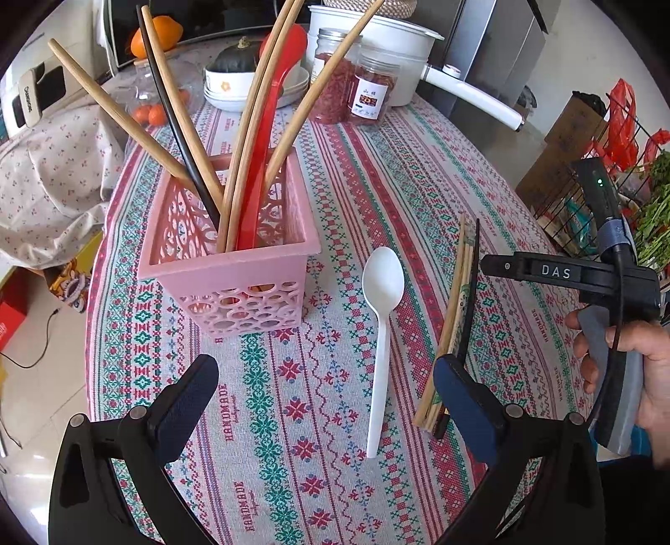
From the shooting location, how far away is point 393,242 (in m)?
0.239

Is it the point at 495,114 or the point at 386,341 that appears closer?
the point at 386,341

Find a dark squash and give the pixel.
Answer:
(234,60)

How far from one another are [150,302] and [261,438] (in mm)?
139

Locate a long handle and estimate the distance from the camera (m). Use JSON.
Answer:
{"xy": [476, 100], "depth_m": 0.320}

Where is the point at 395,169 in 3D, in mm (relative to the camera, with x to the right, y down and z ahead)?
(86, -145, 298)

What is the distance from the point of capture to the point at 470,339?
200 mm

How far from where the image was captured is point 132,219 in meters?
0.208

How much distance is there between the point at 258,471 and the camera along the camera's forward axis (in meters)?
0.133

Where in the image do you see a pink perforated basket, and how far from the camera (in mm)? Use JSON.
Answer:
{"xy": [234, 268], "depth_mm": 99}

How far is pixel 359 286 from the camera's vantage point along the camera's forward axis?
0.210 metres

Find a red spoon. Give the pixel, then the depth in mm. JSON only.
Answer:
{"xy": [264, 138], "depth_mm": 119}

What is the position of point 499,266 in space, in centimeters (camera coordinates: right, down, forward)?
(13.6, -1.3, 17.0)

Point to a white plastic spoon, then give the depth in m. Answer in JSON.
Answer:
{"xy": [381, 330], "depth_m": 0.180}

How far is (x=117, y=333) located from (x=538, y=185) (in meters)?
1.334

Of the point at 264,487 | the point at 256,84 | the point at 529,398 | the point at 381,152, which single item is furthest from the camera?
the point at 381,152

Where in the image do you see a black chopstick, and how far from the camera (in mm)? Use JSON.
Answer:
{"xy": [469, 312], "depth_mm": 207}

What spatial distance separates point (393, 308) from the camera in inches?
7.72

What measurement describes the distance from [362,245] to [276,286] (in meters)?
0.126

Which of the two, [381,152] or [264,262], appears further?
[381,152]

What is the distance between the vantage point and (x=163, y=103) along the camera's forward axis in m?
0.092

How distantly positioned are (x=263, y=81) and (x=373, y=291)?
0.537 feet

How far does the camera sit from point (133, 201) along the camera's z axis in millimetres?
220
